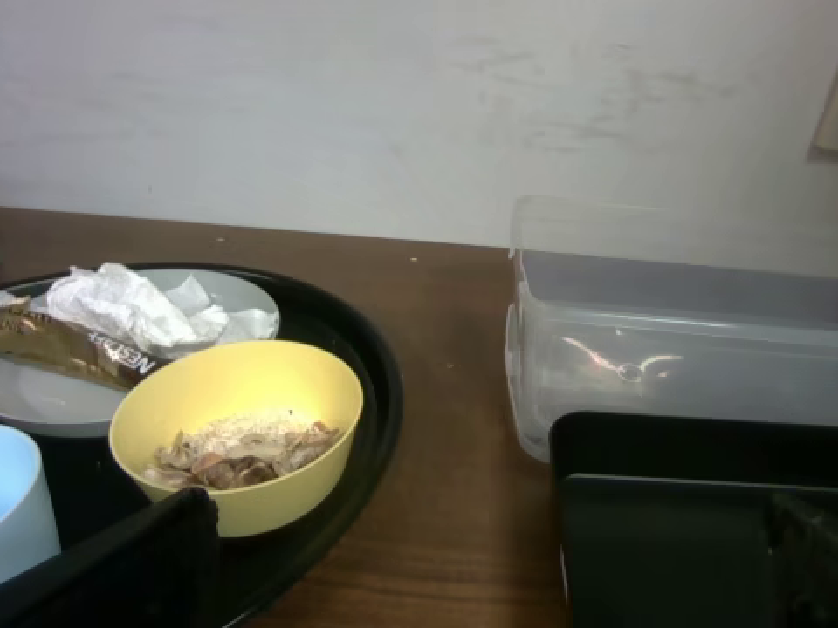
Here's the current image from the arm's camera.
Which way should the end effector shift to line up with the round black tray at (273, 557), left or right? Left for the round black tray at (273, 557).
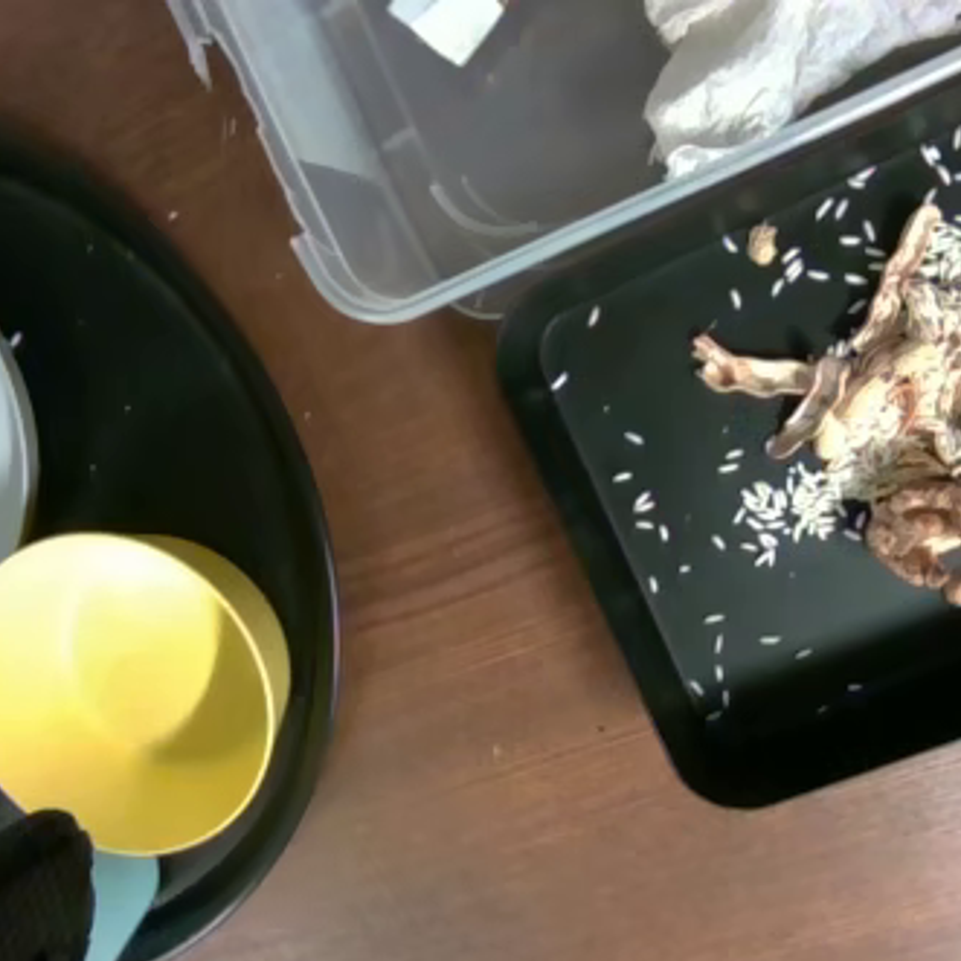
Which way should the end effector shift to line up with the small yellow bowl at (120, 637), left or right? Left for the small yellow bowl at (120, 637).
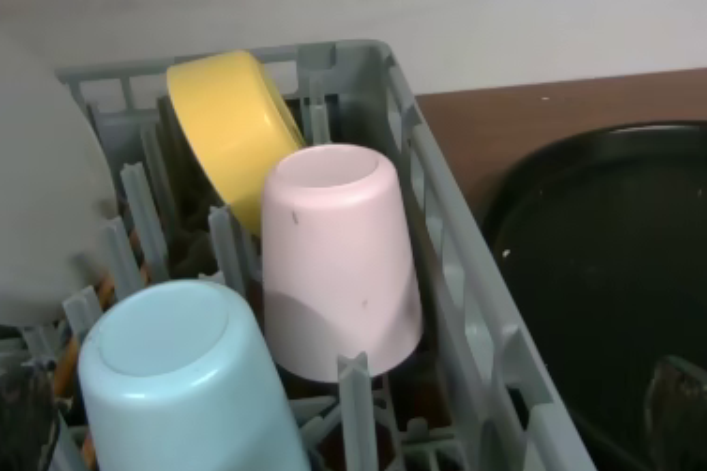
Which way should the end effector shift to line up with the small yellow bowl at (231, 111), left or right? Left for the small yellow bowl at (231, 111).
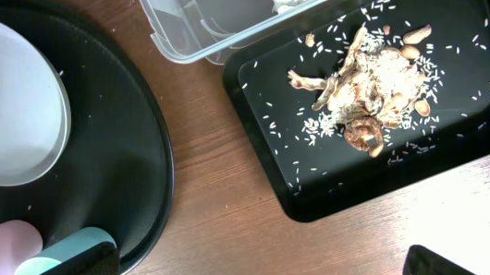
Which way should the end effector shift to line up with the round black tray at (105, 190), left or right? Left for the round black tray at (105, 190).
